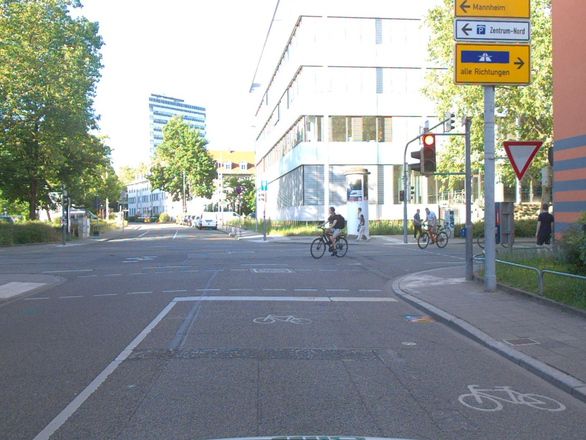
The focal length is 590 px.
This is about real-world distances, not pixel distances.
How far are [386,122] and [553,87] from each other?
102 feet

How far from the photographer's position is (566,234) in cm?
1153

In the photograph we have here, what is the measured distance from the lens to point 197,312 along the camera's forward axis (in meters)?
9.52

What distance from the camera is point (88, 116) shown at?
38.5 m

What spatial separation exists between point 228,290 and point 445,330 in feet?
17.1

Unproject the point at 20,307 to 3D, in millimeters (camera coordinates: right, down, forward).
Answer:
(-5159, 1571, 11165)

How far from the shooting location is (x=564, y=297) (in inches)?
374

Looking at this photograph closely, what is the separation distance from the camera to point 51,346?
295 inches

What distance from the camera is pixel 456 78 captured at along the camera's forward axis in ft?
36.7

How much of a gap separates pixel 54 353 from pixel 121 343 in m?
0.79

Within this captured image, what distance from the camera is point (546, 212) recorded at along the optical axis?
18.7 metres

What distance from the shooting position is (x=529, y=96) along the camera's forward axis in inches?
1231

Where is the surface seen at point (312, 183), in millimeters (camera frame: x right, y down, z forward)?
(1556, -2773, 47195)

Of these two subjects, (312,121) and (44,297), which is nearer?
(44,297)

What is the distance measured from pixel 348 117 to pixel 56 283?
40.2m

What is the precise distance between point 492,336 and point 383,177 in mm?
40753

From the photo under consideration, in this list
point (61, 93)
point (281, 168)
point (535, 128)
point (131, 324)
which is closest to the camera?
point (131, 324)

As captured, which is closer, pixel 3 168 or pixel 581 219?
pixel 581 219

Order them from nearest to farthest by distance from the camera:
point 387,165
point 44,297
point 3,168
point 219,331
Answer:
point 219,331 < point 44,297 < point 3,168 < point 387,165

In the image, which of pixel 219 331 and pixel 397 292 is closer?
pixel 219 331

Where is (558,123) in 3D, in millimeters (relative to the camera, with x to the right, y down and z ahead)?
(7691, -2655, 17171)

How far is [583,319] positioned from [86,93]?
33.3 m

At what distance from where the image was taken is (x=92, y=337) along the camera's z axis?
7.67 metres
